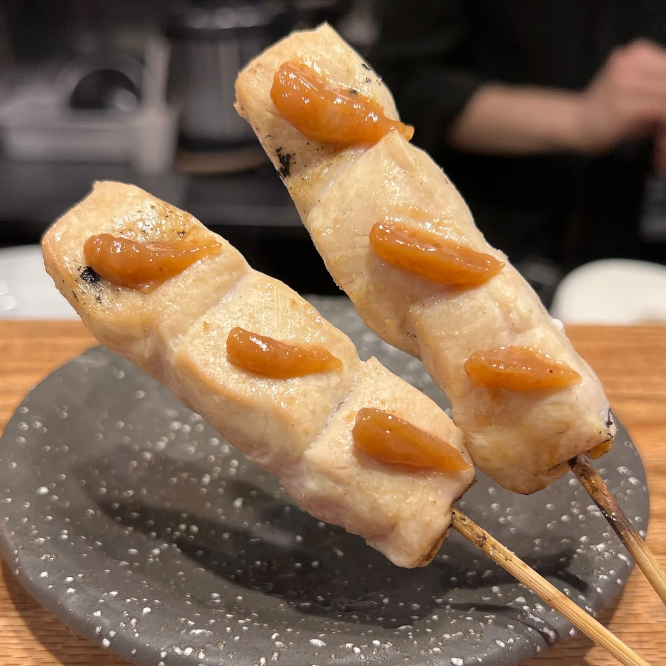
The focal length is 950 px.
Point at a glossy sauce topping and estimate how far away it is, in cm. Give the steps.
Pixel: (329, 108)
Opposite edges: (273, 84), (409, 139)
Size in the image = √((409 - 273)² + (139 - 84)²) = 147 px
Physical size ≈ 3.2 cm
Distance from the camera = focal length × physical size / size in the image = 950 × 3.2 / 147 = 20.7 cm
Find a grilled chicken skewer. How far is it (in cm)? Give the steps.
Pixel: (422, 262)
Opposite edges: (269, 48), (565, 471)
Size in the image = √((565 - 269)² + (471 - 48)²) = 516 px
Physical size ≈ 11.0 cm
Distance from the camera = focal length × physical size / size in the image = 950 × 11.0 / 516 = 20.3 cm
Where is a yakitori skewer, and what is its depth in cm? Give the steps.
Pixel: (262, 369)
Opposite edges: (69, 212), (448, 522)
Size in the image = √((448 - 69)² + (522 - 212)²) = 490 px
Physical size ≈ 10.1 cm
Distance from the camera = focal length × physical size / size in the image = 950 × 10.1 / 490 = 19.6 cm
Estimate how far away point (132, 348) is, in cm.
20.2
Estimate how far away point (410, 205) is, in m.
0.20
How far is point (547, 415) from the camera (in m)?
0.19
